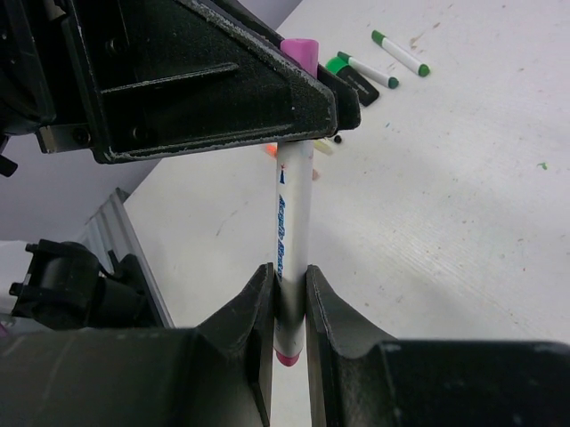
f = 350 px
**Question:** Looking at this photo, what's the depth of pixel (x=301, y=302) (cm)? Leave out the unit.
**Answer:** 13.3

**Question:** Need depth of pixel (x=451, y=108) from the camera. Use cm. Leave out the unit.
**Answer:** 35.9

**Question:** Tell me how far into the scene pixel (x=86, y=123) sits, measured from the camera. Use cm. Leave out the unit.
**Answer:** 12.4

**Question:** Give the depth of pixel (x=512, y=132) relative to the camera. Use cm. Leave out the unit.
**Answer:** 31.2

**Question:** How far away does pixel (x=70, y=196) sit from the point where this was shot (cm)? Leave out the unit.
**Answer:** 64.0

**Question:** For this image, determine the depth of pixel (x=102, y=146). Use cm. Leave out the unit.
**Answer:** 12.1

